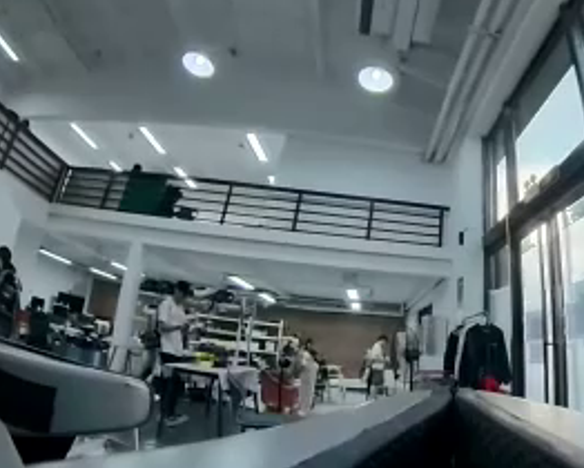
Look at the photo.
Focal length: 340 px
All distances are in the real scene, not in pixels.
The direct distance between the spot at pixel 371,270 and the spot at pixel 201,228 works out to 278 cm.
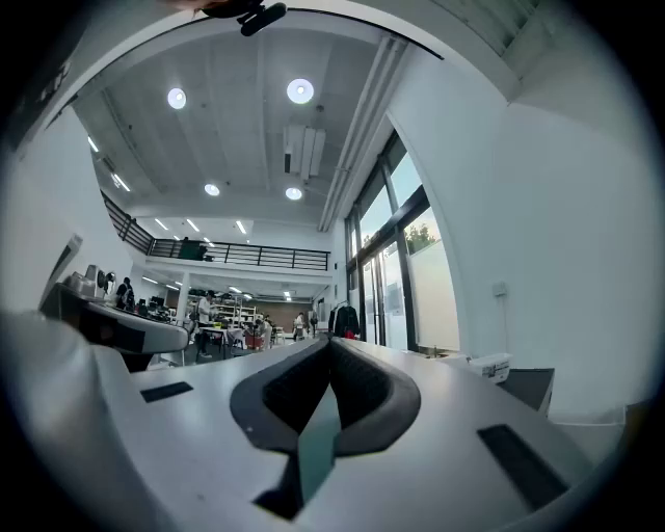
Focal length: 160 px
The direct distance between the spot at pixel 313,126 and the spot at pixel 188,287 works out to 646 cm.
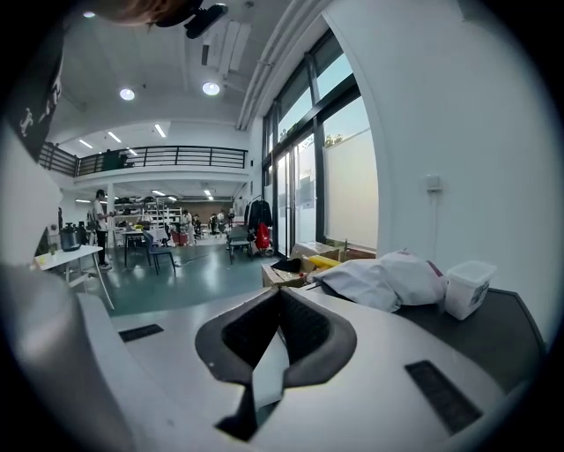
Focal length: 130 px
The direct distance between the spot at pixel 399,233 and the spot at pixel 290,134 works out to 242 cm.
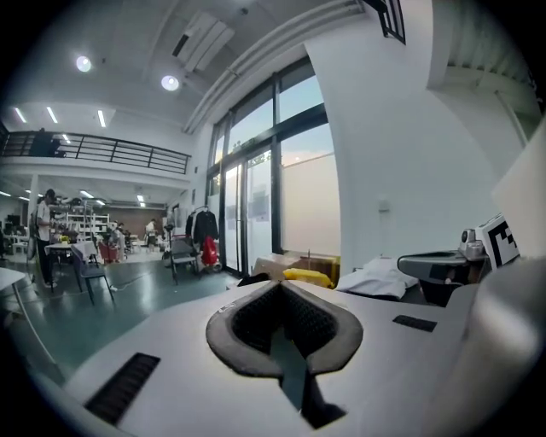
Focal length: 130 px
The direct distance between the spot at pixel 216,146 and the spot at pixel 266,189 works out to 279 cm.
